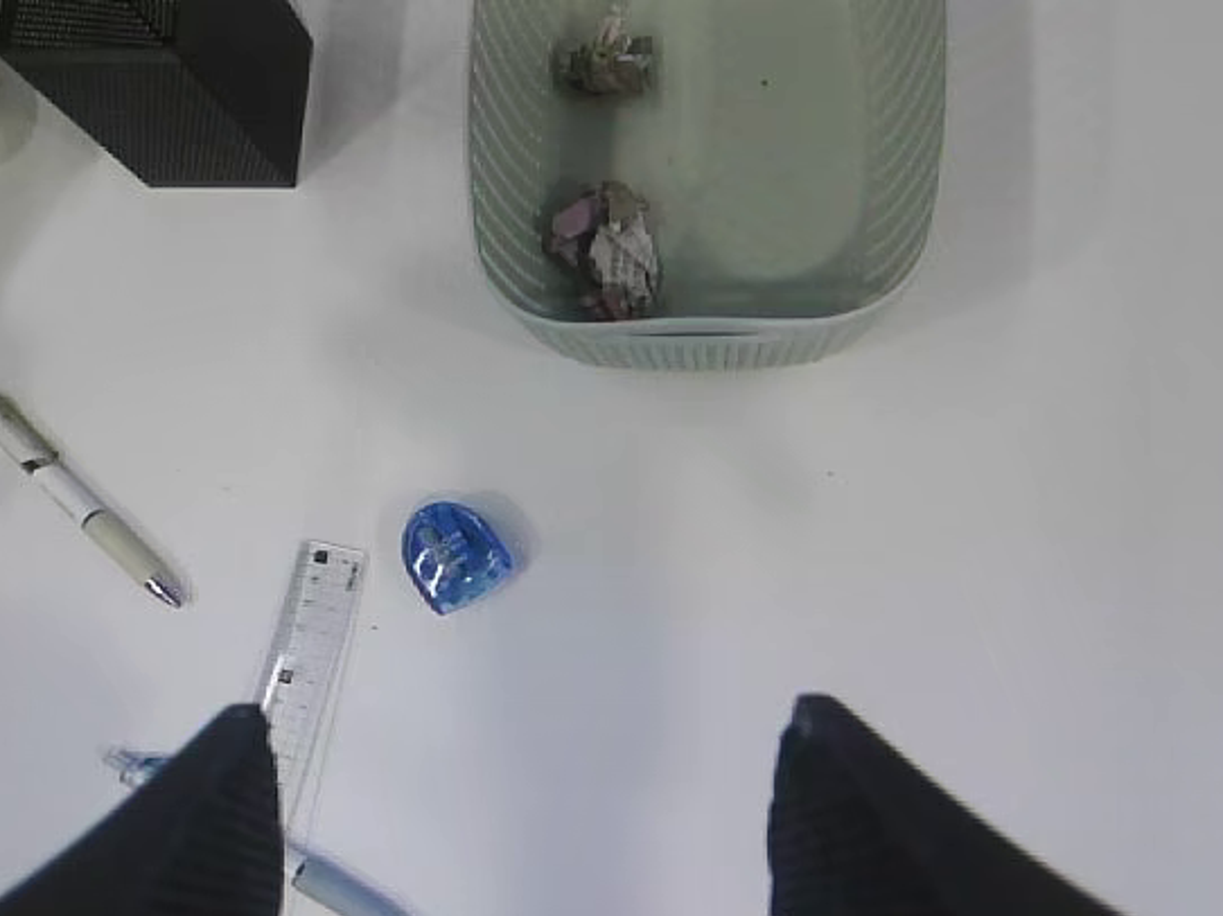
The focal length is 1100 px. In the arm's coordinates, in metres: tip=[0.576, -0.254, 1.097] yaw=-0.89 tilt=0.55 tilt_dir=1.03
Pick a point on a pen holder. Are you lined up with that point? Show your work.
Pen holder: at (190, 89)
Going straight down, the gripper lands at: (667, 635)
Gap right in the picture ~ -0.167 m
Gap up in the picture ~ 0.201 m
Picture right, in the arm's axes = (cos(yaw), sin(yaw)) = (cos(-0.89), sin(-0.89)) = (0.629, -0.777)
Picture up, in the arm's axes = (-sin(yaw), cos(yaw)) = (0.777, 0.629)
Move = gap right * picture right + gap up * picture up = -0.167 * (0.629, -0.777) + 0.201 * (0.777, 0.629) = (0.051, 0.256) m
Goal = tip + move = (0.576, -0.254) + (0.051, 0.256) = (0.627, 0.002) m
Distance to move = sqrt(0.051**2 + 0.256**2) = 0.261 m
Lined up (within 0.02 m)? 0.261 >= 0.02, so no
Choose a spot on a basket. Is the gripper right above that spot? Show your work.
Basket: at (781, 141)
Going straight down, the gripper lands at: (667, 635)
Gap right in the picture ~ 0.048 m
Gap up in the picture ~ 0.198 m
Picture right, in the arm's axes = (cos(yaw), sin(yaw)) = (cos(-0.89), sin(-0.89)) = (0.629, -0.777)
Picture up, in the arm's axes = (-sin(yaw), cos(yaw)) = (0.777, 0.629)
Move = gap right * picture right + gap up * picture up = 0.048 * (0.629, -0.777) + 0.198 * (0.777, 0.629) = (0.184, 0.087) m
Goal = tip + move = (0.576, -0.254) + (0.184, 0.087) = (0.760, -0.167) m
Distance to move = sqrt(0.184**2 + 0.087**2) = 0.204 m
Lined up (within 0.02 m)? 0.204 >= 0.02, so no
